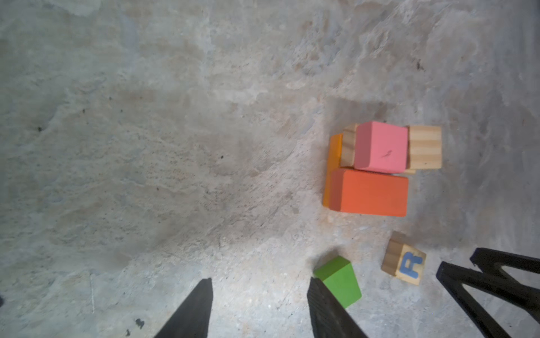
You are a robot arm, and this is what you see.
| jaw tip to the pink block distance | 11.7 centimetres |
